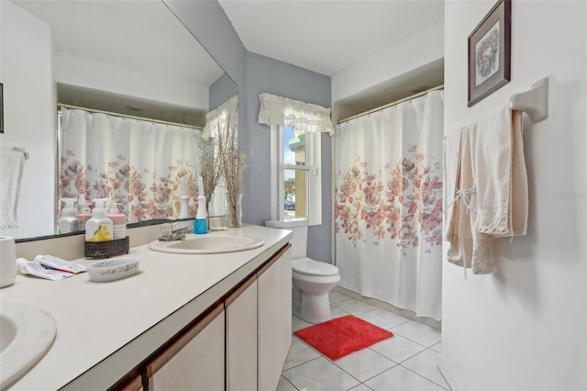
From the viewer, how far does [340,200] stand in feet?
9.86

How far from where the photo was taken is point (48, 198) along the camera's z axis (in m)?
0.89

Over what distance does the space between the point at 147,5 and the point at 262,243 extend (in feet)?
3.85

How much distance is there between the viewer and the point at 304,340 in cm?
202

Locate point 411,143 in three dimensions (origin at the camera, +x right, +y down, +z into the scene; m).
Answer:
(0.98, -0.43, 2.38)

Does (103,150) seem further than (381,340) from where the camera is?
No

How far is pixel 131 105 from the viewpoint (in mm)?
1244

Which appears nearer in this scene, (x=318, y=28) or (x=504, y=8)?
(x=504, y=8)

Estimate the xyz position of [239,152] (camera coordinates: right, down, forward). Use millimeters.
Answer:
(-408, -325, 2184)

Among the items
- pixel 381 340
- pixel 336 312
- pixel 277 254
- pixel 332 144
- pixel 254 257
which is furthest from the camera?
pixel 332 144

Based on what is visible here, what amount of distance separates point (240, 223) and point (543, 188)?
1.66 meters

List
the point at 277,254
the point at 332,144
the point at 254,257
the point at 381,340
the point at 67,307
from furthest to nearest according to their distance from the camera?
the point at 332,144 → the point at 381,340 → the point at 277,254 → the point at 254,257 → the point at 67,307

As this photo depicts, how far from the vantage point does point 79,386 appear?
34 centimetres

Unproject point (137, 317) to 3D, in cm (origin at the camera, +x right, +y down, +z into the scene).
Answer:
(-27, 21, 50)

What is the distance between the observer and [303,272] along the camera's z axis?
2248 millimetres

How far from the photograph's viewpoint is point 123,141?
47.3 inches

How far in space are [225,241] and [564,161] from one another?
1365mm

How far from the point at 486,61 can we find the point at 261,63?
1.93 meters

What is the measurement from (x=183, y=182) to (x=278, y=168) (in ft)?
4.11

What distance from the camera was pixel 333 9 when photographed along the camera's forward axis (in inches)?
81.0

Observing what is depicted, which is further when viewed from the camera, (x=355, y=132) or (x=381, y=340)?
(x=355, y=132)

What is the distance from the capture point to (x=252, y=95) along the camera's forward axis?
8.46 feet

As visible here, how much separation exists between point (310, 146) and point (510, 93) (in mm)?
2021
